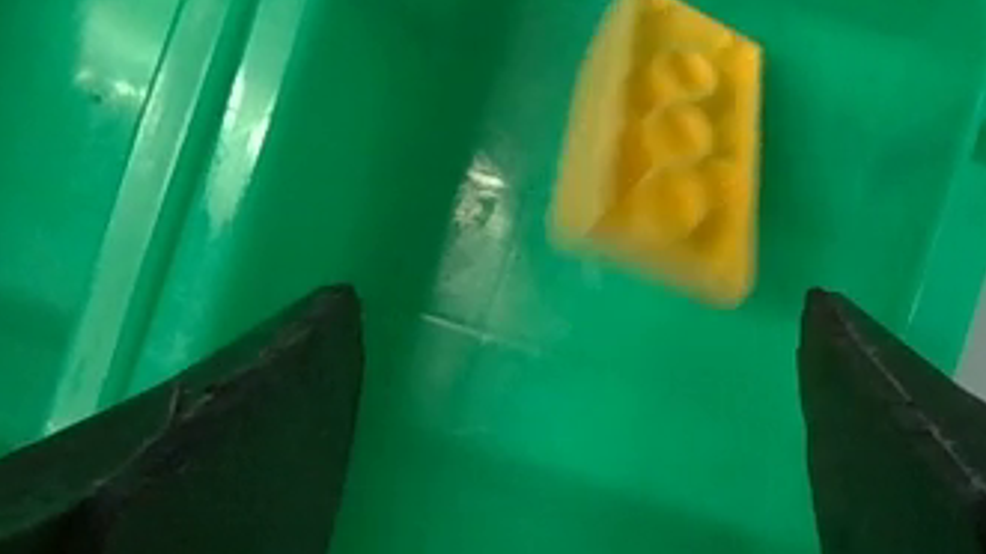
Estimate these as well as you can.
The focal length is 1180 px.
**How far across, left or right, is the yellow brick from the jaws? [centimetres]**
1.2 cm to the right

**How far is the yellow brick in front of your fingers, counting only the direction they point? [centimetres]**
about 5.7 cm

